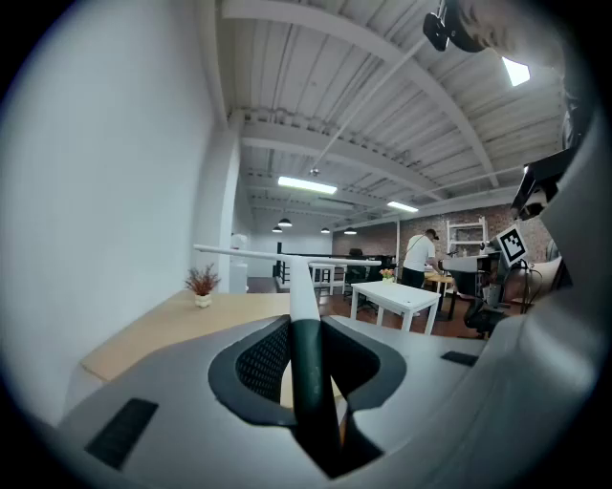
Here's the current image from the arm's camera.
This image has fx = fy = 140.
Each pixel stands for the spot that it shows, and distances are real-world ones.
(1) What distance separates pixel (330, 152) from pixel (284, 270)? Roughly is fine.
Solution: ~3.1m
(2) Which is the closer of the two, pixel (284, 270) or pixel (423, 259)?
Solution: pixel (423, 259)
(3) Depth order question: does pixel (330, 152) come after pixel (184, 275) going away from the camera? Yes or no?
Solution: yes
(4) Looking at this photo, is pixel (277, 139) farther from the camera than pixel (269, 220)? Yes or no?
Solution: no
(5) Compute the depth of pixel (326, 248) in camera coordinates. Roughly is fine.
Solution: ~5.7m
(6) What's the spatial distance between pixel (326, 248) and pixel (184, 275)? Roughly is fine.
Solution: ~5.1m
